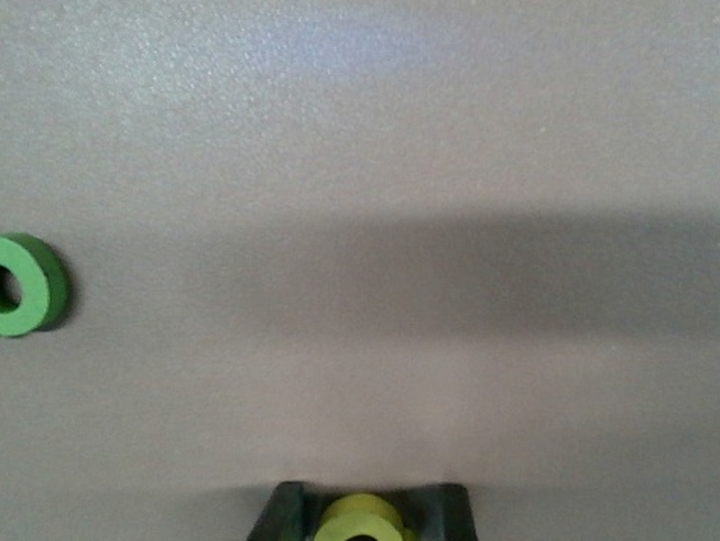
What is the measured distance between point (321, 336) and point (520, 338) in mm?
49

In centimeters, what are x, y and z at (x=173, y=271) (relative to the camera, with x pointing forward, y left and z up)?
(14.6, 4.5, 0.0)

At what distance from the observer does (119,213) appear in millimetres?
145

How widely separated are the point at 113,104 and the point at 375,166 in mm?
61

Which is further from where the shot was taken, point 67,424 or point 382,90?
point 67,424

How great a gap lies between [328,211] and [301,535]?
0.282 feet

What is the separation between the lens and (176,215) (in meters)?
0.143

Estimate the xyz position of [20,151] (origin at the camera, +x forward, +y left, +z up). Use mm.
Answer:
(145, 78, 27)

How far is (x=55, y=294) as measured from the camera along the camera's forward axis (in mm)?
144

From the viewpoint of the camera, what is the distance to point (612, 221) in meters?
0.133

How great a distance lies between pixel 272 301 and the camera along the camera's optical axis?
14.5 centimetres

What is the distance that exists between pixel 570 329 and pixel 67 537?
0.477 ft

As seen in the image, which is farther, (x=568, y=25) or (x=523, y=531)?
(x=523, y=531)

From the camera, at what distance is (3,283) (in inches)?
5.87

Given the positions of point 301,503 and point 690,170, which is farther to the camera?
point 301,503

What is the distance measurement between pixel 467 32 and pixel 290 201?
0.178 ft

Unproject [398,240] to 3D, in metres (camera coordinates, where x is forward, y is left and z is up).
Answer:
(0.139, -0.009, 0.007)

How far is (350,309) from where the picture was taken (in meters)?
0.143

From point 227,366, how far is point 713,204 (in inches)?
4.83

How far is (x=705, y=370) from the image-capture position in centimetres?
13.7

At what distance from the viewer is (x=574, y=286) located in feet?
0.448
